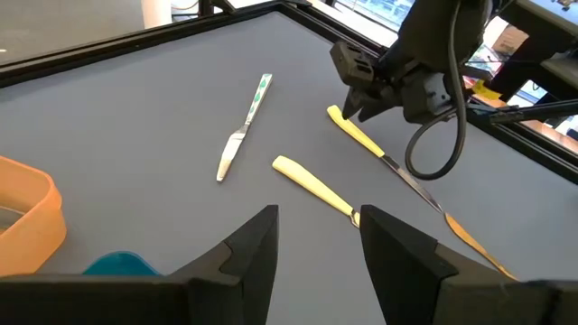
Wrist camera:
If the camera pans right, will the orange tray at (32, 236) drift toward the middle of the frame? no
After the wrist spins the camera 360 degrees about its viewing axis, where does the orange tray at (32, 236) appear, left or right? left
